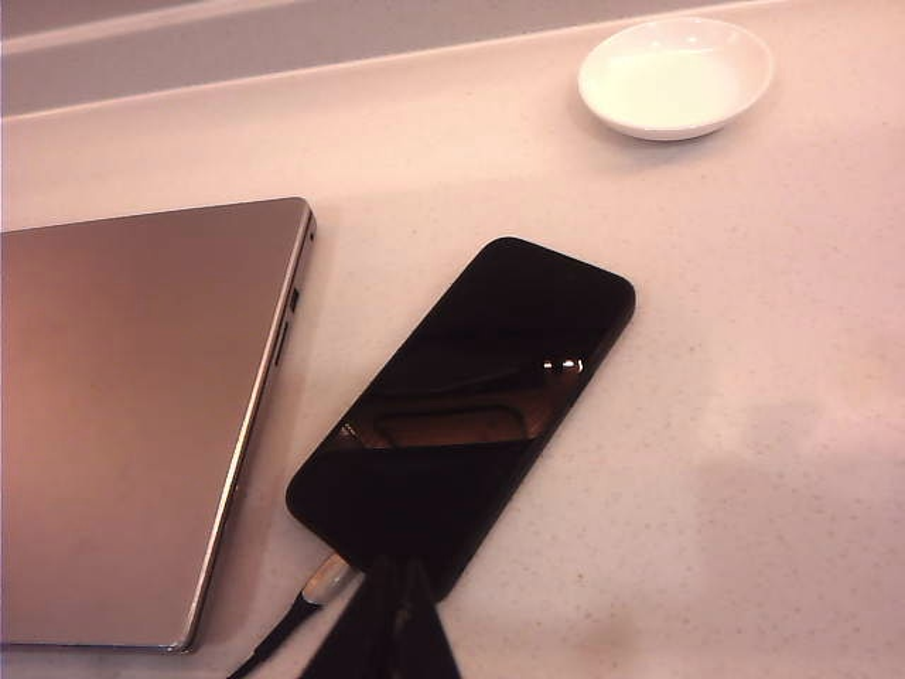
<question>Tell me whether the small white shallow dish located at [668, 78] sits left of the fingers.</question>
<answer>No.</answer>
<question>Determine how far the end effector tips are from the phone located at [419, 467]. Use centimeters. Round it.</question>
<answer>16</answer>
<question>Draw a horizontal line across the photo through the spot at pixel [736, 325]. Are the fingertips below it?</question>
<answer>Yes.</answer>
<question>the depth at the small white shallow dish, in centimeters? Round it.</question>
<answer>37</answer>
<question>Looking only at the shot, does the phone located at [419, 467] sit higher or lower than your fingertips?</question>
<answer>Higher.</answer>
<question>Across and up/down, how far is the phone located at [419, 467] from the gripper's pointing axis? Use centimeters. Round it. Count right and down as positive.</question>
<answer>-1, 10</answer>
